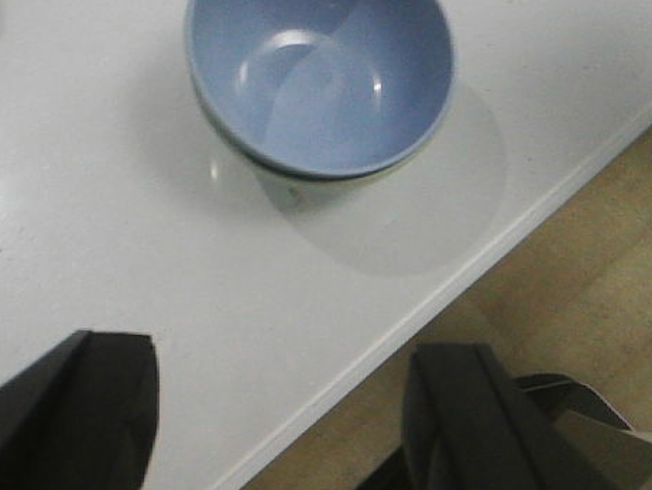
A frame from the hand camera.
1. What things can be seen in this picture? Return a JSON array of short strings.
["blue bowl", "white tabletop", "brown floor", "dark gripper fingers", "black and beige object at the lower right"]
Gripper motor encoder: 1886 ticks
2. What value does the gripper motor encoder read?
1886 ticks
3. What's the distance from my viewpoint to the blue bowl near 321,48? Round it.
Close to 39 cm.
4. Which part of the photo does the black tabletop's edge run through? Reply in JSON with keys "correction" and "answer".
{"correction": "The tabletop is white, not black.", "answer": "Its edge runs diagonally from the bottom towards the upper right."}
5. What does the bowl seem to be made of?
Glossy plastic or ceramic
